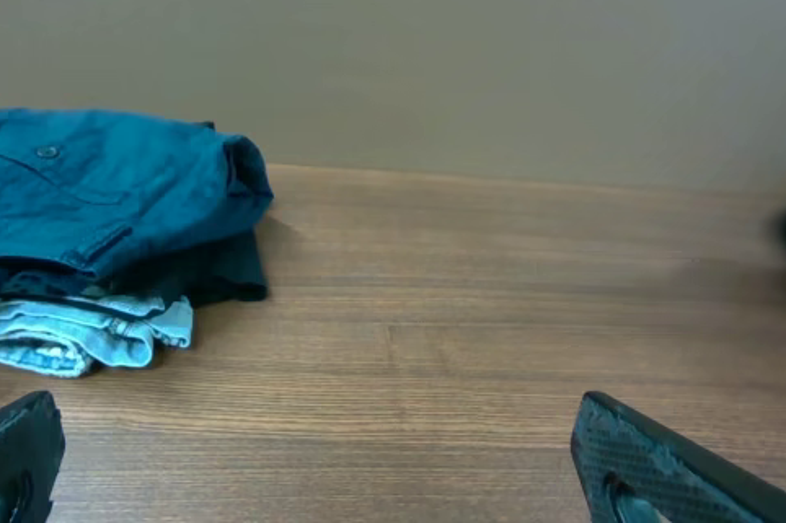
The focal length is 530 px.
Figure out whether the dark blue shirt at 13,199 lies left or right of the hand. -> left
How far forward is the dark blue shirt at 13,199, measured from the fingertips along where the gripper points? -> 8.7 inches
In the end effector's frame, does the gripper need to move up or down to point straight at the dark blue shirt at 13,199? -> down
